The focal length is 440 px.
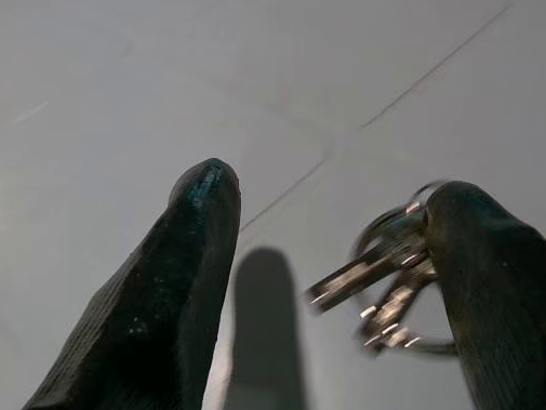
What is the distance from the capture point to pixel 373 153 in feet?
0.479

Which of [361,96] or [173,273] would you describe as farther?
[361,96]

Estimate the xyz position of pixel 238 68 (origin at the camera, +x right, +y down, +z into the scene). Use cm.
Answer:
(-1.5, -5.8, 18.4)

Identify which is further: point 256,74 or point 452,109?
point 256,74

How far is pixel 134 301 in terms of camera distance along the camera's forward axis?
62 mm

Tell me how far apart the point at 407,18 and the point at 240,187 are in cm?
11.2

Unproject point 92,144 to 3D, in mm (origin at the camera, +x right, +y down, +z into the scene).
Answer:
(-70, -24, 170)

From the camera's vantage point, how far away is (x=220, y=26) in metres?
0.205

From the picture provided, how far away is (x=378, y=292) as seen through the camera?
115 mm

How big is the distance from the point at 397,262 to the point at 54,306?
0.323 feet

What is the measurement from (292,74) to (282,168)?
0.050 meters

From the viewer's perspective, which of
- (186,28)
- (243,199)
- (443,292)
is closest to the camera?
(443,292)

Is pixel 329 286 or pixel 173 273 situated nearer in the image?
pixel 173 273

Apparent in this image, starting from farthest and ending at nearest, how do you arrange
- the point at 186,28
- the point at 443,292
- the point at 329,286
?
1. the point at 186,28
2. the point at 329,286
3. the point at 443,292

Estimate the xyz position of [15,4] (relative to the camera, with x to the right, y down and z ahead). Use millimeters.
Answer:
(-150, -117, 253)

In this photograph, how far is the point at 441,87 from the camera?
0.160 m

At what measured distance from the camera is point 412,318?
4.25 inches

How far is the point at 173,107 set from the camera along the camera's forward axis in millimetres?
176

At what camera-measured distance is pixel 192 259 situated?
0.069 m

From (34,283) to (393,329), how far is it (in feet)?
0.347

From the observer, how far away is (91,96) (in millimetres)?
188

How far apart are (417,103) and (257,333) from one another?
10.0 centimetres

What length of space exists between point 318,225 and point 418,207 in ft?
0.100
